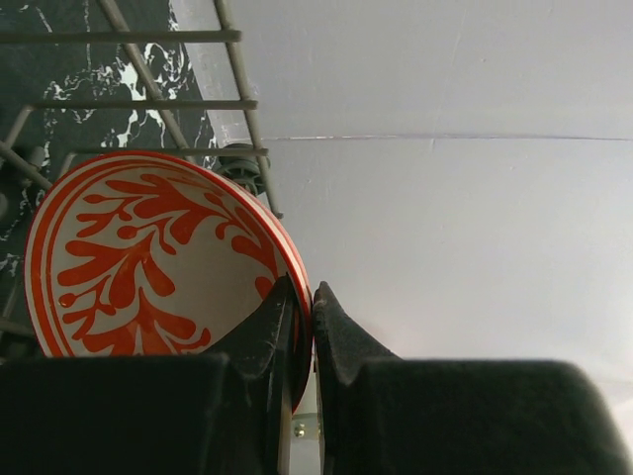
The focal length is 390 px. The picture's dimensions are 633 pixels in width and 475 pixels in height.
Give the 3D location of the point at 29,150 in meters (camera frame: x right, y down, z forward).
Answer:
(-0.117, -0.037, 0.159)

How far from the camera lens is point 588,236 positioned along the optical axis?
0.548 metres

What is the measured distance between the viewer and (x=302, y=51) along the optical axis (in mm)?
349

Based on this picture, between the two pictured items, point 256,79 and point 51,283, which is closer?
point 51,283

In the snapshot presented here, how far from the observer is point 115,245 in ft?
0.520

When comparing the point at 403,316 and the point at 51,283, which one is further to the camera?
the point at 403,316

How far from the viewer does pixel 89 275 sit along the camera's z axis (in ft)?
0.518

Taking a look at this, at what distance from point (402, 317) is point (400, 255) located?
0.234 metres

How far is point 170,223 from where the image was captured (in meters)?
0.157

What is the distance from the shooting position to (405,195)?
0.502 m

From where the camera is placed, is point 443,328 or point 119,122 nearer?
point 119,122

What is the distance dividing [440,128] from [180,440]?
43.4 centimetres

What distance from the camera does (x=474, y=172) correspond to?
46.6 cm

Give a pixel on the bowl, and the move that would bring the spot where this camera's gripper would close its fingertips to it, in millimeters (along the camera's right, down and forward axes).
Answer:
(148, 256), offset (-65, -12, 13)

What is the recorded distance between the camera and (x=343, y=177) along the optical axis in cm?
47.9

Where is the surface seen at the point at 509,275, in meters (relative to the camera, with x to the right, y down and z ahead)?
(0.337, 0.060, 0.647)

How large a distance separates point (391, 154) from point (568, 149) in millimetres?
197

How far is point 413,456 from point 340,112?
401mm
